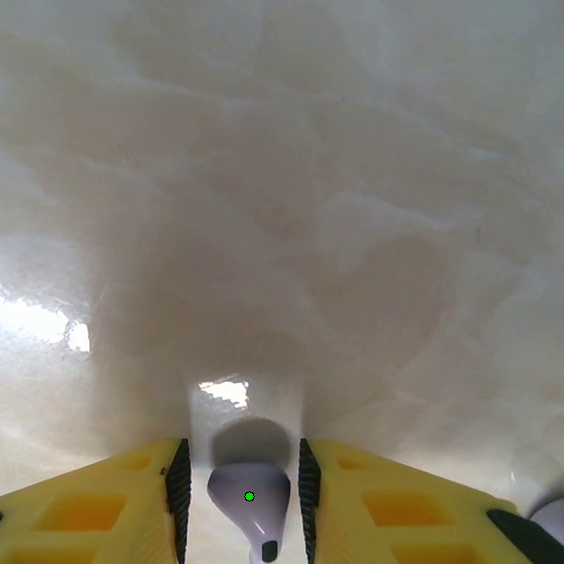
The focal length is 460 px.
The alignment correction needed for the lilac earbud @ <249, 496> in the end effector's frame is 1 mm right and 3 mm down.
